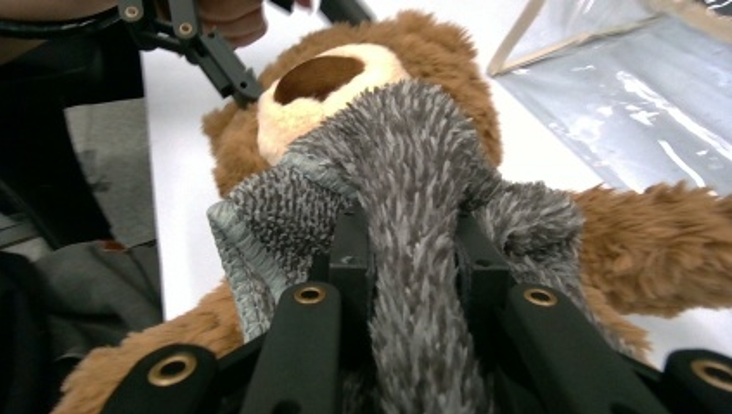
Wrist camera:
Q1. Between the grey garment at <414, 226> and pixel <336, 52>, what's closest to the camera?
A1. The grey garment at <414, 226>

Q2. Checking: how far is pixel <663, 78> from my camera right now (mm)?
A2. 312 mm

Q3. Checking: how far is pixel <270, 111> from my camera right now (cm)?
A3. 14.8 cm

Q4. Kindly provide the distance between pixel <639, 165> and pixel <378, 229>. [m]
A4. 0.256 m

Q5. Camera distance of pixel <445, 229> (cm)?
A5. 8.3 cm

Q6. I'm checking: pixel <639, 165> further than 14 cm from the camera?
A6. Yes

